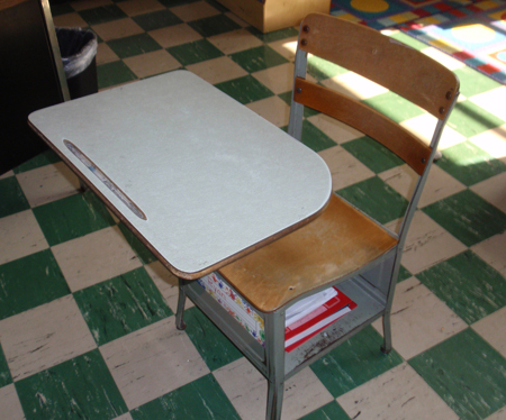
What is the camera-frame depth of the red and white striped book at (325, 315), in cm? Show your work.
Edge pixels: (285, 351), (355, 303)
Physical size across the view ~ 25.2 cm
Apparent size = sqrt((355 - 285)**2 + (351 - 303)**2) = 85 px
Focal length ~ 550 px
Distance = focal length * physical size / apparent size = 550 * 25.2 / 85 = 163.1 cm
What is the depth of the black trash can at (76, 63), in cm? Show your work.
Edge pixels: (74, 27), (88, 94)
Physical size across the view ~ 31.6 cm
Apparent size = sqrt((88 - 74)**2 + (94 - 27)**2) = 68 px
Distance = focal length * physical size / apparent size = 550 * 31.6 / 68 = 255.6 cm
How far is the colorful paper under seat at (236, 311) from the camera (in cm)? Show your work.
Edge pixels: (201, 278), (264, 339)
Physical size across the view ~ 25.0 cm
Apparent size = sqrt((264 - 201)**2 + (339 - 278)**2) = 88 px
Distance = focal length * physical size / apparent size = 550 * 25.0 / 88 = 156.2 cm
